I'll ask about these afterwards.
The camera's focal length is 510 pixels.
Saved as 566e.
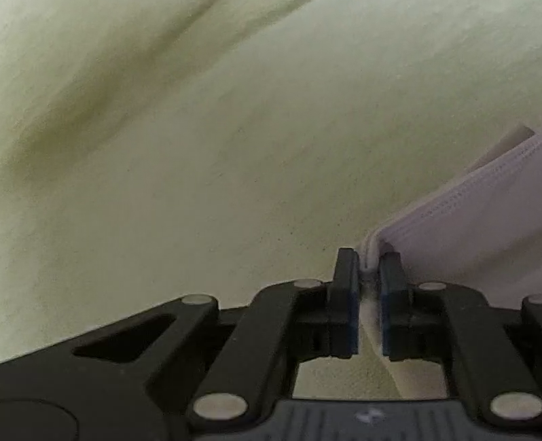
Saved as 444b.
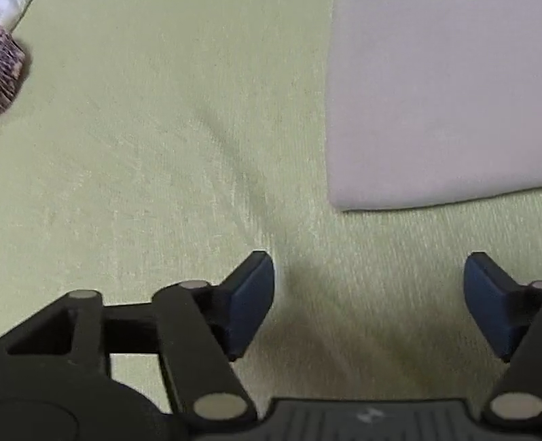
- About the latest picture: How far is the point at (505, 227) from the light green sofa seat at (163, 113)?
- I get 18.9 centimetres.
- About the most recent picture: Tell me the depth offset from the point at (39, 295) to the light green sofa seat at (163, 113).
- 4.7 centimetres.
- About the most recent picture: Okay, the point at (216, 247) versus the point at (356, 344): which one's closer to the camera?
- The point at (356, 344), by the look of it.
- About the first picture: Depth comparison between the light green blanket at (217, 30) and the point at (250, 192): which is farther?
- The light green blanket at (217, 30) is the more distant one.
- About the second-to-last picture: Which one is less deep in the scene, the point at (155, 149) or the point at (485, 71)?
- The point at (485, 71) is closer.
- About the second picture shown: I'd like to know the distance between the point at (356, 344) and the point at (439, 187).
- Estimated: 7.3 centimetres.
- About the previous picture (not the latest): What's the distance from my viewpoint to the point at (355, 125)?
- The camera is 19.2 centimetres from the point at (355, 125).
